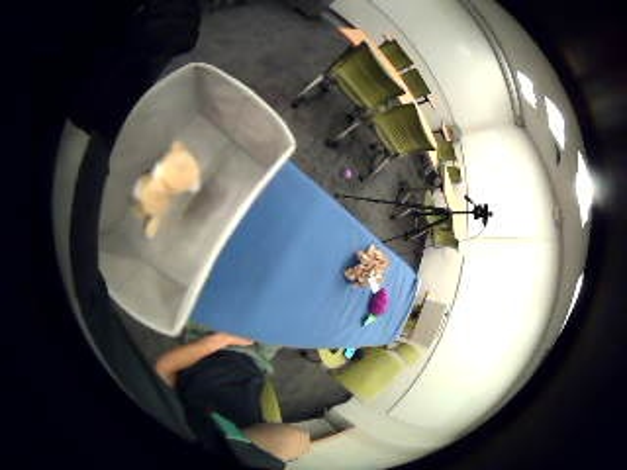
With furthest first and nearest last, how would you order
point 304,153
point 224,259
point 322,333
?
1. point 304,153
2. point 322,333
3. point 224,259

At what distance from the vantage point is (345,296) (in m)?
0.417

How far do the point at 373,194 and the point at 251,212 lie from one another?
1516mm

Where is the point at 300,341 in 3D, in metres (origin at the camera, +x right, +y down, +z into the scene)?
(-0.050, 0.330, 0.351)

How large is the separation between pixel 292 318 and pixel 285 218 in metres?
0.257

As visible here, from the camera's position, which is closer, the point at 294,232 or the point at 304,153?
the point at 294,232

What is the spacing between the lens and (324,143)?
1.275 meters

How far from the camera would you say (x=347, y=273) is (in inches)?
16.07

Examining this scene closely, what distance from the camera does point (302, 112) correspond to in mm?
1171

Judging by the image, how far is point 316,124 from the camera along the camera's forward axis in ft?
4.064

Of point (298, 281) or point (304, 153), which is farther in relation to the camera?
point (304, 153)

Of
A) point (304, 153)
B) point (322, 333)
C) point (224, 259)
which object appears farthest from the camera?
point (304, 153)

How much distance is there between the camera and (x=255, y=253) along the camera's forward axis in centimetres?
30.5

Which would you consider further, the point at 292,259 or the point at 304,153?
the point at 304,153

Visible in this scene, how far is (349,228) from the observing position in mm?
420

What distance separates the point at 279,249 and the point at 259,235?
0.177ft

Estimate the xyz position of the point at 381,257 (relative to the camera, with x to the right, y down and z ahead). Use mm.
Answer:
(194, 97, 432)

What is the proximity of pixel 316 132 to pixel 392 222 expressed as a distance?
1.335 m

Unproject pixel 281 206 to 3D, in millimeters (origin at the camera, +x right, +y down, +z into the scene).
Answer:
(-85, -45, 331)

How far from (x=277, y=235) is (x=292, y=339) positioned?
0.293 meters

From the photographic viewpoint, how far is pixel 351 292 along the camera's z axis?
427mm

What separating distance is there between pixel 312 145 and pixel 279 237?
1166 millimetres

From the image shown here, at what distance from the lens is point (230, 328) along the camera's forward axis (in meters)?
0.263
